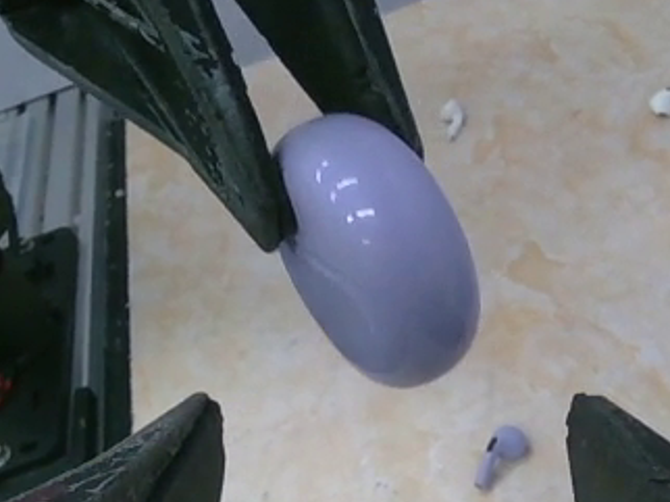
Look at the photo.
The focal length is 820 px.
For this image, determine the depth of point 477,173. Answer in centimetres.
About 51.8 cm
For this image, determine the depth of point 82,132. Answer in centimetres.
About 71.1 cm
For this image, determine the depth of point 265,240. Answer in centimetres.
About 13.9 cm
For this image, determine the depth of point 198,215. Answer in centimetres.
About 58.1 cm
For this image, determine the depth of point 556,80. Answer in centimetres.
About 55.8 cm
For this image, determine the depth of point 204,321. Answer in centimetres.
About 50.7 cm
